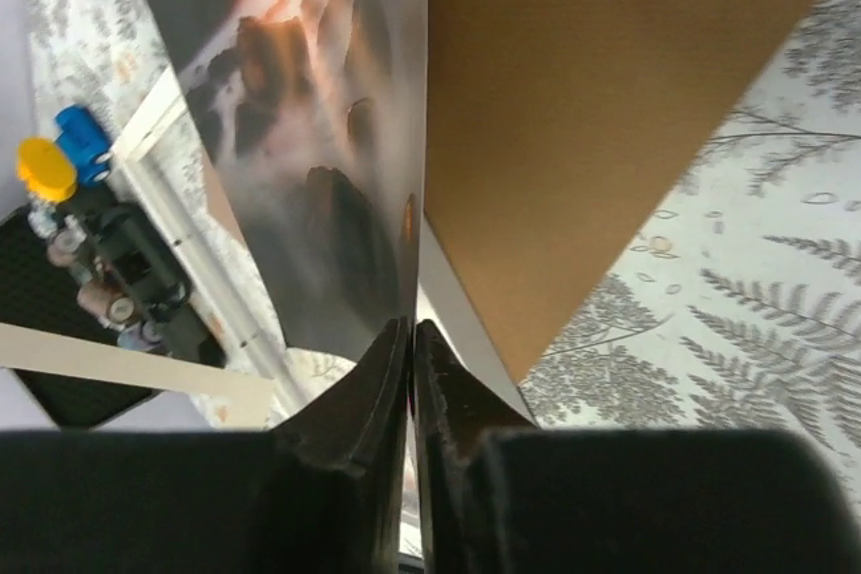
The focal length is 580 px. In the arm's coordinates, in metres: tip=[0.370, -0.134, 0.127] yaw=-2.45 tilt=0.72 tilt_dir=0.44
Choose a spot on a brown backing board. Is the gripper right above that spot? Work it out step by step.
Brown backing board: at (605, 36)
Where the gripper would land: (620, 153)
Error right in the image: about -0.015 m
Error up in the image: about 0.041 m
Image right, in the arm's axes = (cos(yaw), sin(yaw)) = (cos(-2.45), sin(-2.45)) = (-0.770, -0.638)
Image up, in the arm's axes = (-sin(yaw), cos(yaw)) = (0.638, -0.770)
Move = error right * image right + error up * image up = -0.015 * (-0.770, -0.638) + 0.041 * (0.638, -0.770) = (0.038, -0.022) m
New position = tip + move = (0.370, -0.134) + (0.038, -0.022) = (0.408, -0.156) m
Length of the move = sqrt(0.038^2 + (-0.022)^2) = 0.044 m
Lined up (within 0.02 m)? 0.044 >= 0.02, so no
